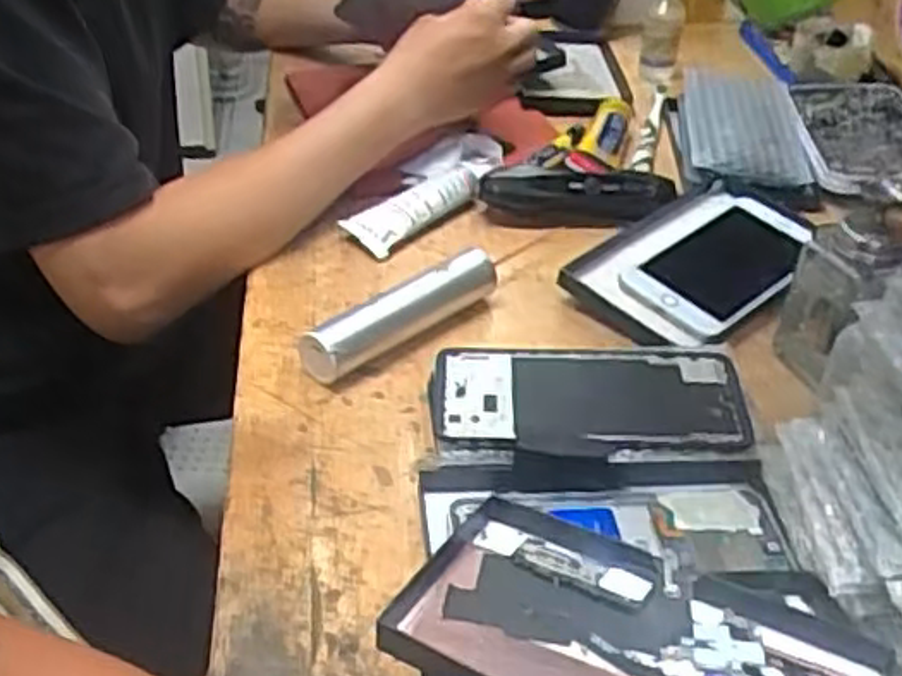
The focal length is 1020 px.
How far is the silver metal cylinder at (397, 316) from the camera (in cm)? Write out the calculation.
Edges: (302, 367), (492, 261)
Actual size ~ 13.9 cm
Size in pixels = sqrt((492 - 302)**2 + (367 - 261)**2) = 218 px
Depth = focal length * actual size / size in pixels = 1020 * 13.9 / 218 = 65.0 cm
